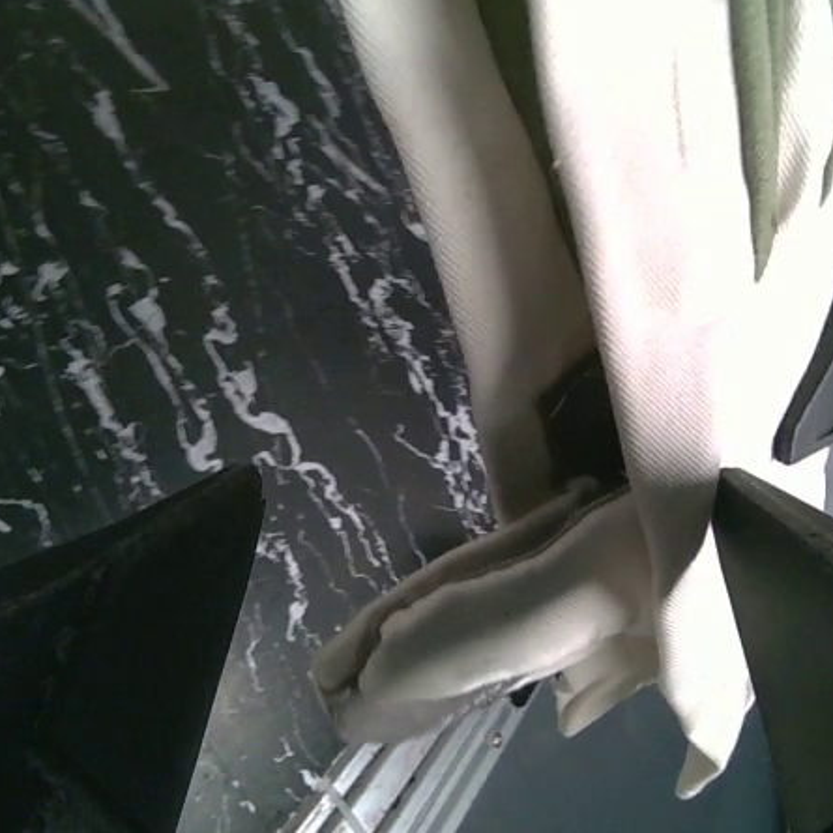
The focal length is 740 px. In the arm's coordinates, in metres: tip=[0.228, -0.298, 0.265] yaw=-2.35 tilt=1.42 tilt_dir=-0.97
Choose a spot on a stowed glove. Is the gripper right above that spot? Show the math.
Stowed glove: pixel (702, 328)
Where the gripper would land: (483, 482)
Gap right in the image: about 0.002 m
Gap up in the image: about 0.018 m
Image right, in the arm's axes = (cos(yaw), sin(yaw)) = (cos(-2.35), sin(-2.35)) = (-0.703, -0.711)
Image up, in the arm's axes = (-sin(yaw), cos(yaw)) = (0.711, -0.703)
Move = gap right * image right + gap up * image up = 0.002 * (-0.703, -0.711) + 0.018 * (0.711, -0.703) = (0.011, -0.014) m
Goal = tip + move = (0.228, -0.298) + (0.011, -0.014) = (0.239, -0.312) m
Length of the move = sqrt(0.011^2 + (-0.014)^2) = 0.018 m
Lined up (within 0.02 m)? 0.018 < 0.02, so yes
